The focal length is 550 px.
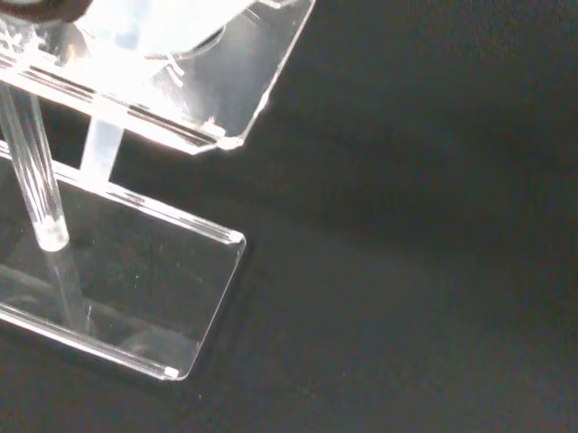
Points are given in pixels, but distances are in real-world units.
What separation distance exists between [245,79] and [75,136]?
23.9 centimetres

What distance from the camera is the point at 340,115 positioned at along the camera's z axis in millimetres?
424

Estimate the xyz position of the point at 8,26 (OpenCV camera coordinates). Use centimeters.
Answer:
(-7.7, -5.3, 15.2)

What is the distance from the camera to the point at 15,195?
32.5 cm

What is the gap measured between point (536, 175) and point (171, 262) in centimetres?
29.2

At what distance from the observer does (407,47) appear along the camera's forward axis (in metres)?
0.490

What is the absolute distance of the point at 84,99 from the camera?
0.488 feet

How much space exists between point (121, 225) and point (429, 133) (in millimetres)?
245

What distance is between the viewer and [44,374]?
0.277 meters

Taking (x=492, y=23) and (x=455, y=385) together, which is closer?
(x=455, y=385)

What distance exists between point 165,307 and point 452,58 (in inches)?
13.50

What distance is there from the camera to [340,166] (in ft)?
1.301

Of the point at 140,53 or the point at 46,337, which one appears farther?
the point at 46,337

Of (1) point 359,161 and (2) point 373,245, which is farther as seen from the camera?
(1) point 359,161

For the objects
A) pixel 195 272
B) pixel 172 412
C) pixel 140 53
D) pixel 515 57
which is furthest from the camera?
pixel 515 57

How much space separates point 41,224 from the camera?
0.943 ft

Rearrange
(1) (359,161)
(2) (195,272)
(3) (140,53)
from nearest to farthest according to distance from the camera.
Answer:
(3) (140,53)
(2) (195,272)
(1) (359,161)

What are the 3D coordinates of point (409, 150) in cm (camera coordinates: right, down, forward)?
(9.0, -5.2, 42.1)

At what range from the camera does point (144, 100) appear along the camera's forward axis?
0.147m

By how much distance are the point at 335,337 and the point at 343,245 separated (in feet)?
0.210

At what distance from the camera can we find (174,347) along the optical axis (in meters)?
0.297

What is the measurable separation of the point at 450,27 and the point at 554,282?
0.265 m

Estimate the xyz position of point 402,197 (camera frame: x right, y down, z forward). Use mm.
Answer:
(79, -15, 394)
